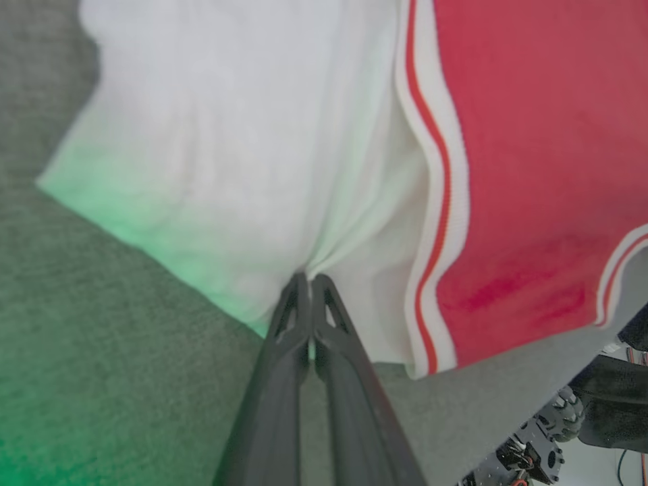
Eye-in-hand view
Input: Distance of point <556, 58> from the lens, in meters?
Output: about 0.134 m
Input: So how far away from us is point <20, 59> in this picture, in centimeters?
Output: about 5.4 cm
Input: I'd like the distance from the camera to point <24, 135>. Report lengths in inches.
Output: about 2.2 in
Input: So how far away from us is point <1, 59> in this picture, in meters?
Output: about 0.052 m
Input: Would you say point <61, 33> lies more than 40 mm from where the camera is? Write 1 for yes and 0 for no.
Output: 1
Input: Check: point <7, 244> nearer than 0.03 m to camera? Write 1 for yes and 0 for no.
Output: 0
